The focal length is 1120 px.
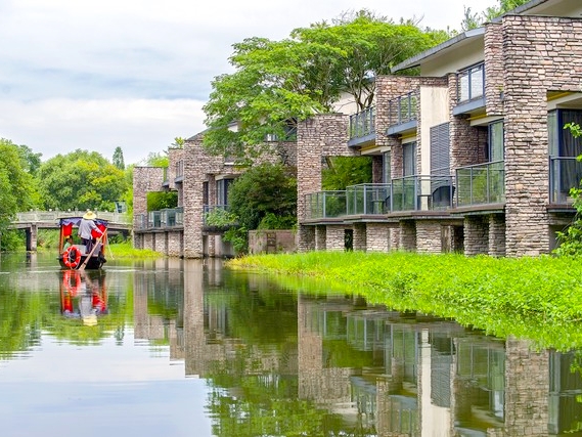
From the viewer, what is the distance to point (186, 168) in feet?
233

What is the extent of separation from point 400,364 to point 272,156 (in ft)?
162

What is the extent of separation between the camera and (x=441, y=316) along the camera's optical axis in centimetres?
1942

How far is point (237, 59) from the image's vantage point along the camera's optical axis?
56.5 metres

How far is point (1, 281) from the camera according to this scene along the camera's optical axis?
3587 centimetres

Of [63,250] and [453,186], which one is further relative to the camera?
[63,250]

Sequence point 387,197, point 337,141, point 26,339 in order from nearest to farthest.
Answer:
point 26,339, point 387,197, point 337,141

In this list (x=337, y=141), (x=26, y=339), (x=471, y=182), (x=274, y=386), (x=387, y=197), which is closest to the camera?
(x=274, y=386)

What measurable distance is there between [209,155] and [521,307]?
50428 mm

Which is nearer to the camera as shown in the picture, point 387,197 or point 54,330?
point 54,330

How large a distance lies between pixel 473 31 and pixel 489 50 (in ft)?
16.3

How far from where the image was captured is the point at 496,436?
8.78 meters

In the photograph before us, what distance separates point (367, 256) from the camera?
120 feet

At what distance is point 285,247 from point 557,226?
26.6 meters

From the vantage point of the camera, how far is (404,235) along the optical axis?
131 ft

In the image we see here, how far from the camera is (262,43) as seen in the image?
58.3 metres

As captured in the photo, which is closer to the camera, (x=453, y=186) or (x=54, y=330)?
(x=54, y=330)

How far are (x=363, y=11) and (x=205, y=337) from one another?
48091mm

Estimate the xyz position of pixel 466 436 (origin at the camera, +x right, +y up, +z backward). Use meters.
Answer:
(1.38, -1.70, -8.79)

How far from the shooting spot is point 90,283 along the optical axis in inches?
1354

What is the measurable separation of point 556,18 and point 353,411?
69.6 feet

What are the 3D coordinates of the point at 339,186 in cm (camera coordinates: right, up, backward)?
(229, 151, -5356)

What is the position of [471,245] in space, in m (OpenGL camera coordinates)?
(5.43, -0.80, -33.94)
